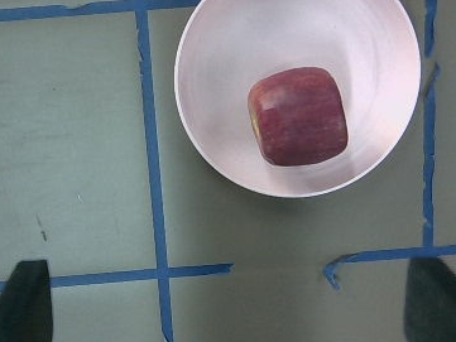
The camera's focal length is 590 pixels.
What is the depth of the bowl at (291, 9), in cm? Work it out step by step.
Real span ≈ 19.5 cm
Edges: (174, 74), (420, 74)
Span in pixels = 420 - 174 = 246 px
Distance = focal length * real span / span in pixels = 590 * 19.5 / 246 = 46.8 cm
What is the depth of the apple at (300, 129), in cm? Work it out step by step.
Real span ≈ 7.1 cm
Edges: (286, 70), (308, 163)
Span in pixels = sqrt((308 - 286)^2 + (163 - 70)^2) = 96 px
Distance = focal length * real span / span in pixels = 590 * 7.1 / 96 = 43.6 cm
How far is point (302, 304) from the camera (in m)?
0.54
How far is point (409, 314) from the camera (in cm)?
14.3
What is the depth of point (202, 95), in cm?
48.8
